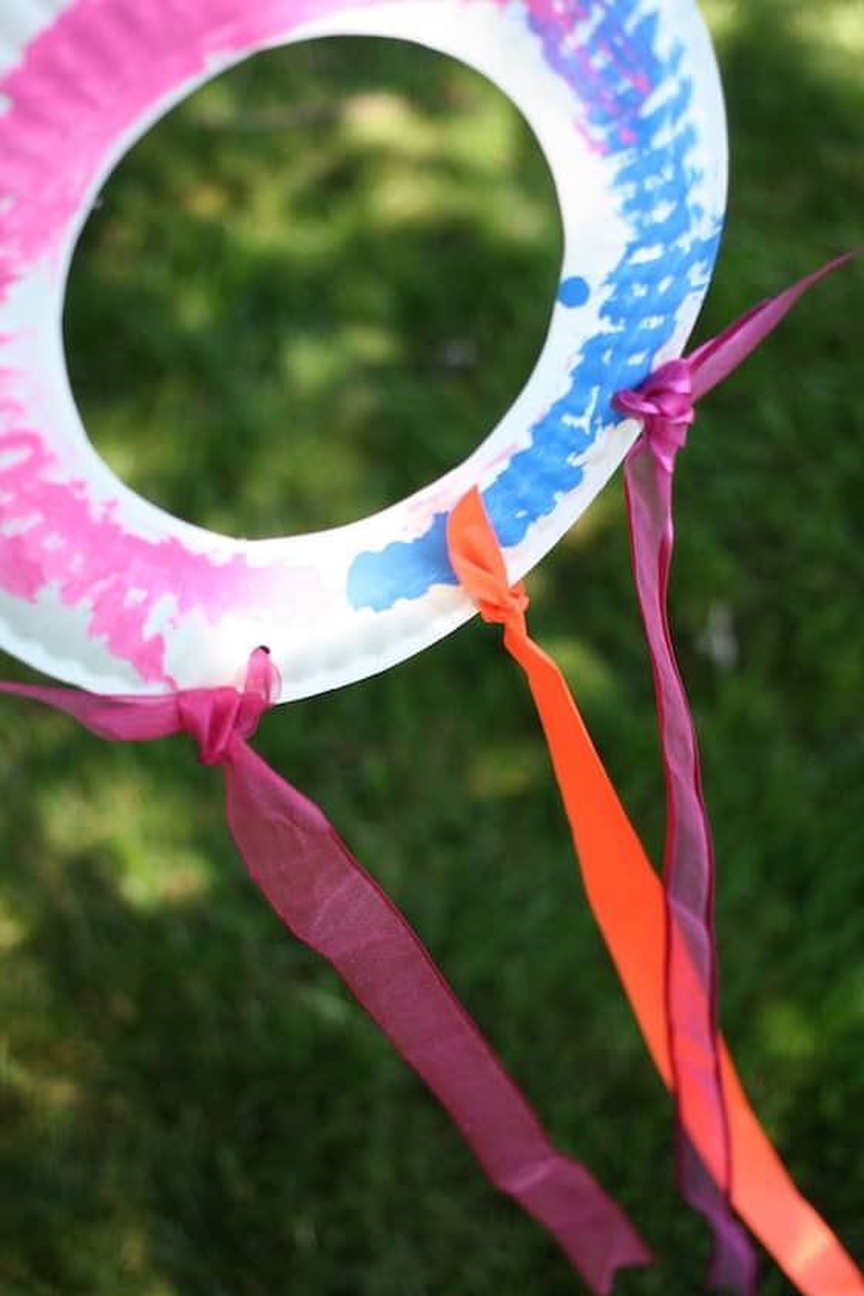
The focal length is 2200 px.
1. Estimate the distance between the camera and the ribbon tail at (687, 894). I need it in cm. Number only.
54.2
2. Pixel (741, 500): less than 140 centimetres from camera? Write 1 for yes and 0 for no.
1
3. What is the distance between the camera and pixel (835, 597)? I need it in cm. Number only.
67.9
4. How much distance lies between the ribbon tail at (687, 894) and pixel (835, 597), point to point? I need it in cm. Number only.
16.9
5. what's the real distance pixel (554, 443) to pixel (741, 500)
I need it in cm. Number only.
22.2
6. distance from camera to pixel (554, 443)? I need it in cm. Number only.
48.8
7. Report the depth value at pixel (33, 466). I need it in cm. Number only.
46.1
